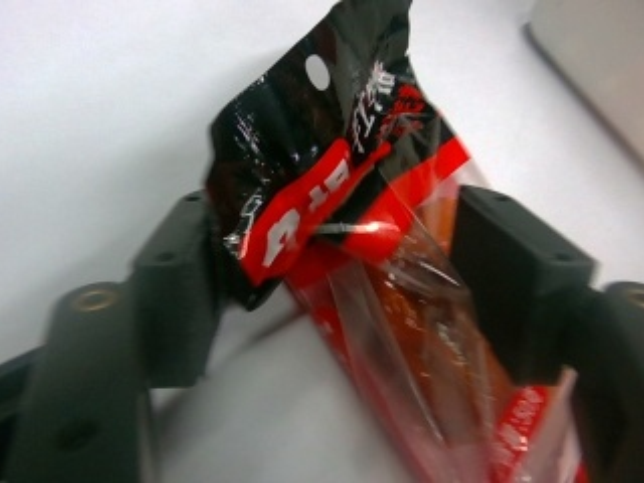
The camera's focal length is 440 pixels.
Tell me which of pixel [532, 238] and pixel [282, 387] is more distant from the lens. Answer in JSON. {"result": "pixel [282, 387]"}
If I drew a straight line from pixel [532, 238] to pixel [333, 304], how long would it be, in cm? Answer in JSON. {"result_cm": 4.1}
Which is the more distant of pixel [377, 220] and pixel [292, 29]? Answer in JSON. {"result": "pixel [292, 29]"}
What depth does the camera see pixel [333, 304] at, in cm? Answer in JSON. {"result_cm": 9.4}
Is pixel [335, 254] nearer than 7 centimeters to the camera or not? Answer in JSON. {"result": false}
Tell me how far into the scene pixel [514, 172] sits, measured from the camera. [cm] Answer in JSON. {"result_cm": 17.3}
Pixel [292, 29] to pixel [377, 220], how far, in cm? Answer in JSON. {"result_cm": 10.4}
